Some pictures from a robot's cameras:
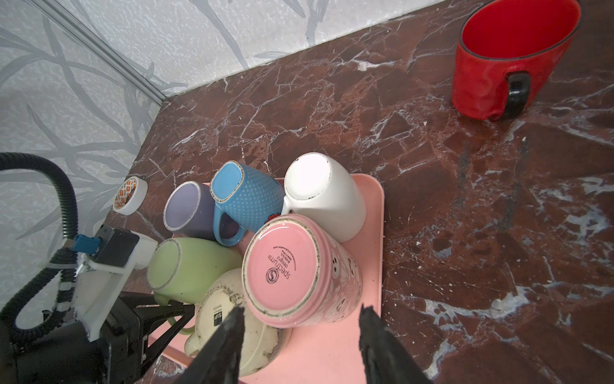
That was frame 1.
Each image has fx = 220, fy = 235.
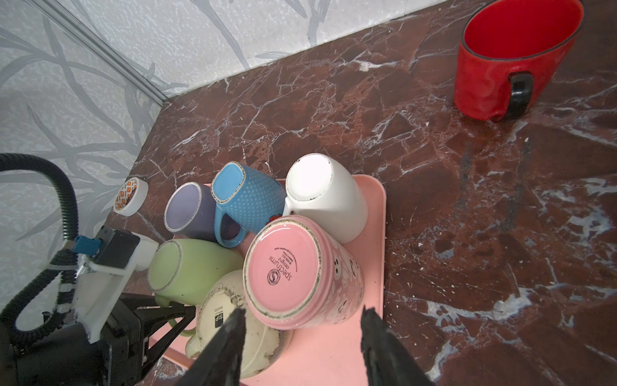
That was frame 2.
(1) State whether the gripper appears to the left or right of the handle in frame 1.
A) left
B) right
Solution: A
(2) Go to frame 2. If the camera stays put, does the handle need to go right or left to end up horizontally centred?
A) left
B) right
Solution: A
